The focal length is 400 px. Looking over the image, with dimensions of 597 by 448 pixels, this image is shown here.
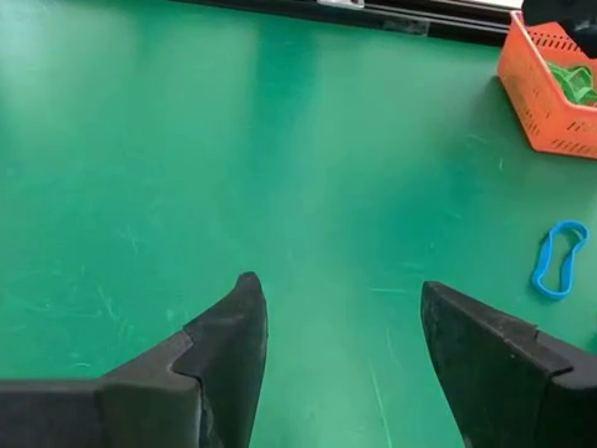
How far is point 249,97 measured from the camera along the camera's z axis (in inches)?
13.29

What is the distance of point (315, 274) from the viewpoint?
9.63 inches

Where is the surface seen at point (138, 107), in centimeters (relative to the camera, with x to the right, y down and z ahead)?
(-12.2, -8.9, 31.2)

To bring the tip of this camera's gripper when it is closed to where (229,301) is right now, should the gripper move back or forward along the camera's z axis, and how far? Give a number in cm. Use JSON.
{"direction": "back", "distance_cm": 1.9}

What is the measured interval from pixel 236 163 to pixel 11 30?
0.240m

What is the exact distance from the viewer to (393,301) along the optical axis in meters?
0.240

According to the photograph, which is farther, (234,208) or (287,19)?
(287,19)

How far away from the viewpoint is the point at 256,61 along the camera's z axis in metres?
0.372

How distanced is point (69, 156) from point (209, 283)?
13.7 cm

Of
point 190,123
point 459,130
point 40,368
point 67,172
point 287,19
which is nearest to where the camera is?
point 40,368

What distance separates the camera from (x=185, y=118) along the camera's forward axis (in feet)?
1.024

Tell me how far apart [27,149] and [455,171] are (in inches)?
12.14

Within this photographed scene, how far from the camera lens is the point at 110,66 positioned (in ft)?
1.108

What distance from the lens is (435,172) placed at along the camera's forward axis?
0.313 metres

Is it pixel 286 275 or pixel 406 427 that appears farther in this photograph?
pixel 286 275

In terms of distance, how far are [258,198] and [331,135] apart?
0.297 ft

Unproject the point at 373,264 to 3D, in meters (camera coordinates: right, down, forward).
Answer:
(0.048, 0.026, 0.255)

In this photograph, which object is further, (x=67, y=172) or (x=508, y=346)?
(x=67, y=172)

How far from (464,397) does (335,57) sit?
1.207 ft

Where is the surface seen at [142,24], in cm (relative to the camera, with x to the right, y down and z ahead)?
(-14.6, -18.7, 38.1)

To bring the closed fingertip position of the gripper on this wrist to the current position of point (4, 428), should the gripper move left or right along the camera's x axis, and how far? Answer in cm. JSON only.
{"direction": "left", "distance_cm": 4.0}

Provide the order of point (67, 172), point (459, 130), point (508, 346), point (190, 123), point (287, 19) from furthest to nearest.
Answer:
point (287, 19), point (459, 130), point (190, 123), point (67, 172), point (508, 346)

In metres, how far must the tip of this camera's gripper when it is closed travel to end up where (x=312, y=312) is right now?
0.124

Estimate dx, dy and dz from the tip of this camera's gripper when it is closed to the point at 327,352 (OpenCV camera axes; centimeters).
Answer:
(0.2, 5.0, 10.7)

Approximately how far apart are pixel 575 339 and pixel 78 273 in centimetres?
29.4

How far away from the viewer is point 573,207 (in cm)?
31.2

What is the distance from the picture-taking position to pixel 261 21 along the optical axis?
41.6cm
